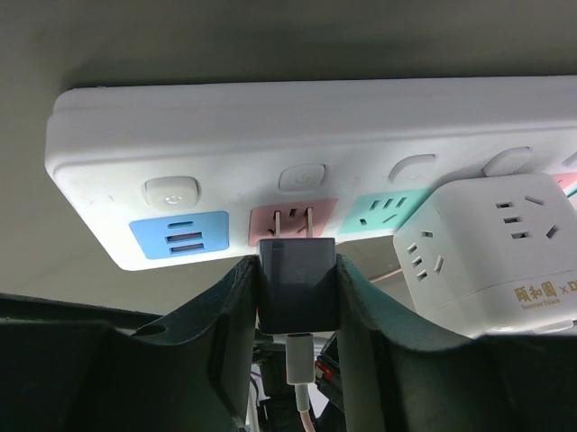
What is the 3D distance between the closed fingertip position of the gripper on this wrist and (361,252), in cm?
14.4

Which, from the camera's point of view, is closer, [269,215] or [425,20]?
[425,20]

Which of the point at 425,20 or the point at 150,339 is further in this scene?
the point at 425,20

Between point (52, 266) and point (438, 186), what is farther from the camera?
point (52, 266)

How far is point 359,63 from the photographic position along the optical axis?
0.389 feet

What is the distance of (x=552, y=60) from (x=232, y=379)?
0.162 m

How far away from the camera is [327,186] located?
0.127 metres

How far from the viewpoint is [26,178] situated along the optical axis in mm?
133

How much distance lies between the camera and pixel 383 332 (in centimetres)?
6.8

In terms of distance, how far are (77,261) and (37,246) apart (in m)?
0.026

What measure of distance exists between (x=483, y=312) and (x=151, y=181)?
117mm

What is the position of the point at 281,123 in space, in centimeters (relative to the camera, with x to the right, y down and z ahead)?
(-0.3, -2.8, 10.6)

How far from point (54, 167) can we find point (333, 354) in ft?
0.957

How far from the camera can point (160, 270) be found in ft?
0.767

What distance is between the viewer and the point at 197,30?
0.317 feet

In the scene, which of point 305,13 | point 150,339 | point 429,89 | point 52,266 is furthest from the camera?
point 52,266

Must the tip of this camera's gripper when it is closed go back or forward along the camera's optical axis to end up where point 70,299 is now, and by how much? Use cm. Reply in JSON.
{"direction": "forward", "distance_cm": 9.6}

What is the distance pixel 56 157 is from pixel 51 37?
3.1 centimetres

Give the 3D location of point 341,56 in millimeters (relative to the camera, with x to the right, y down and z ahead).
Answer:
(16, -52, 114)

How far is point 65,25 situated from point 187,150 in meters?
0.043

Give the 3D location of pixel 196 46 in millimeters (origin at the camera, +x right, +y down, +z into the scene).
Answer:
(-28, -49, 101)

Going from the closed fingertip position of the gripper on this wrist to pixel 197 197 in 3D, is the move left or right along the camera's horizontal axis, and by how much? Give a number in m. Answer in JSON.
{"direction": "left", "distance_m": 0.032}

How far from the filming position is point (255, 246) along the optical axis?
6.21 inches

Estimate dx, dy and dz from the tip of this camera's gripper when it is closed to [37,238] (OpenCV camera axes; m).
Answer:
(-0.126, -0.008, 0.021)

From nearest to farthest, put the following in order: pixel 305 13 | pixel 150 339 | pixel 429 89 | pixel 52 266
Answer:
pixel 150 339 → pixel 305 13 → pixel 429 89 → pixel 52 266

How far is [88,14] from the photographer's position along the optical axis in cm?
8.8

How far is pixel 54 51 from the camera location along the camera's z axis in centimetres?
9.4
